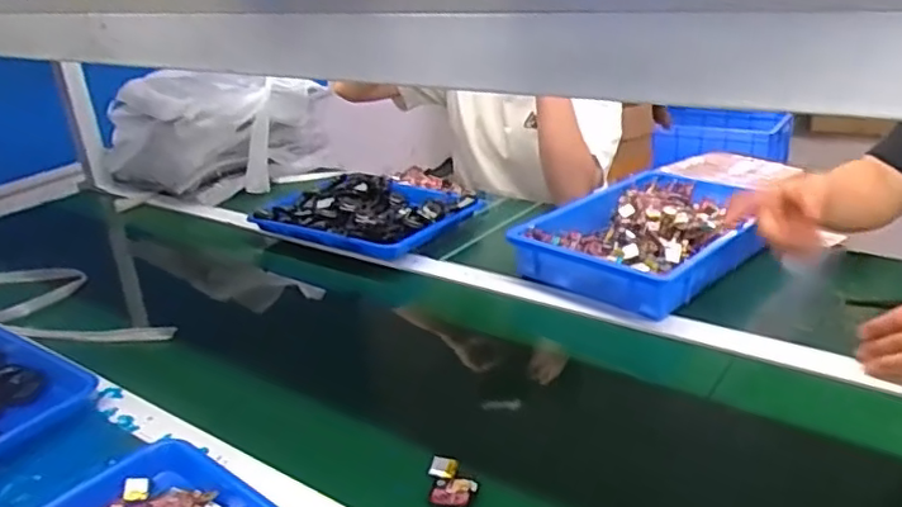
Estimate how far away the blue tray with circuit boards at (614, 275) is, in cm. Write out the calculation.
Opposite edges: (527, 279), (736, 189)
Actual size ≈ 31.9 cm
Size in pixels = √((736 - 527)² + (279 - 189)²) = 228 px
Focal length ≈ 720 px
Depth = focal length × actual size / size in pixels = 720 × 31.9 / 228 = 100.7 cm
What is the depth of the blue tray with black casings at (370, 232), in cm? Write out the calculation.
Opposite edges: (250, 220), (483, 203)
Actual size ≈ 39.6 cm
Size in pixels = √((483 - 250)² + (220 - 203)²) = 234 px
Depth = focal length × actual size / size in pixels = 720 × 39.6 / 234 = 121.8 cm
